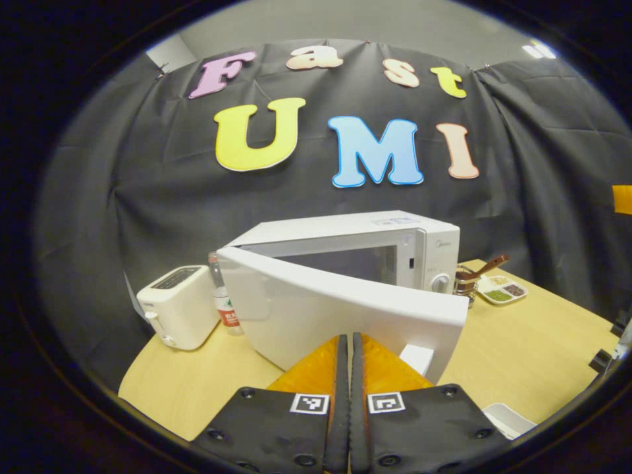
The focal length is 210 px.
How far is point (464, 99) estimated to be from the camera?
653 mm

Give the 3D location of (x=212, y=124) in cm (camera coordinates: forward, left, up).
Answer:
(64.4, 42.9, 49.1)

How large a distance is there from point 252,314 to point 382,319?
0.699 ft

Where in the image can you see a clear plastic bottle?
(224, 304)

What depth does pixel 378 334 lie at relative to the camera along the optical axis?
0.134 meters

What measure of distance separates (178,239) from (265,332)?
2.126 ft

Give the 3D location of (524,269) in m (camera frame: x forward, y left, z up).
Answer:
(0.694, -1.095, -0.197)

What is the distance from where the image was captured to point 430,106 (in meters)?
0.669

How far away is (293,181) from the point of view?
27.62 inches

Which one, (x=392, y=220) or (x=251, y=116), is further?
(x=251, y=116)

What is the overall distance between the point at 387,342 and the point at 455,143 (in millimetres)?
962

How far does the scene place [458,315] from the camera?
3.81 inches

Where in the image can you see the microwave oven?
(388,247)

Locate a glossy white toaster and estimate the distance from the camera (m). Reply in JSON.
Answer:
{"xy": [178, 306], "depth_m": 0.379}

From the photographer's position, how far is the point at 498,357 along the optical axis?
0.741 ft

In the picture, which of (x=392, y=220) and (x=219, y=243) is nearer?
(x=392, y=220)

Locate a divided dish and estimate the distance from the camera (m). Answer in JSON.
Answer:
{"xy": [501, 289], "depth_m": 0.434}

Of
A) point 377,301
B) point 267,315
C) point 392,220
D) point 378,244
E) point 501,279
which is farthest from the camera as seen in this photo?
point 501,279

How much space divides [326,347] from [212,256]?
43.1cm

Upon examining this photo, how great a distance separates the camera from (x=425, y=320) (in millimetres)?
107

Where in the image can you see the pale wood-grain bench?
[533,349]

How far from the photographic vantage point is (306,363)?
0.100m
